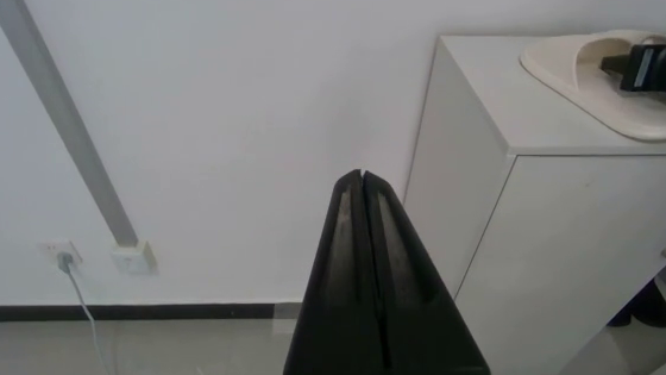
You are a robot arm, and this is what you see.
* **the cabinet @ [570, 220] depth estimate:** 38.1 cm.
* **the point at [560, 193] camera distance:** 35.5 cm.
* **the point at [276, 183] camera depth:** 66.3 cm.
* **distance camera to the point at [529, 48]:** 44.0 cm.
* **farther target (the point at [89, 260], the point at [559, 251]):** The point at [89, 260].
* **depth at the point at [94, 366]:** 82.7 cm.
